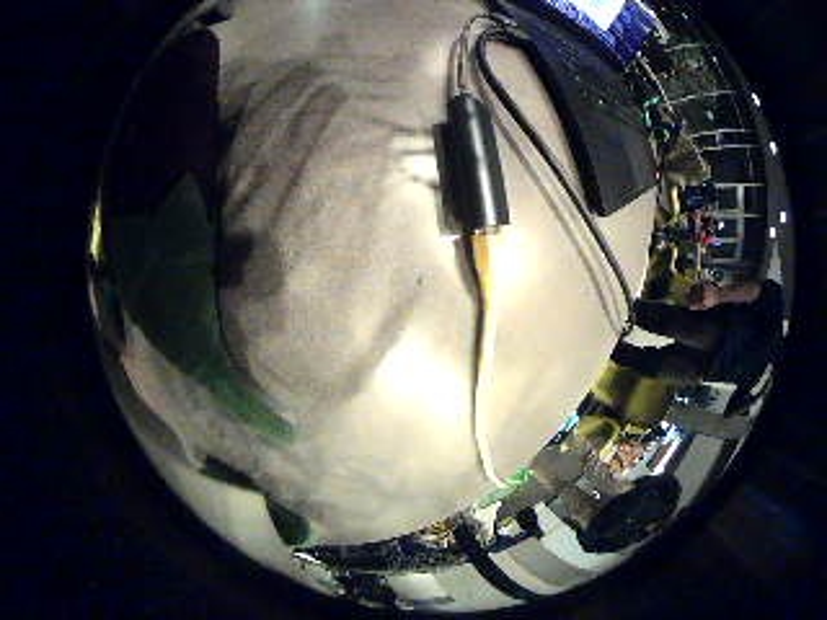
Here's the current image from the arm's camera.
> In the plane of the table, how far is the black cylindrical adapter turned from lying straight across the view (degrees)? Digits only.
79
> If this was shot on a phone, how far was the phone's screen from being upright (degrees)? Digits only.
70
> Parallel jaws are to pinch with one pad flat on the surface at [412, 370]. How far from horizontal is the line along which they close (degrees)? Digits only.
90
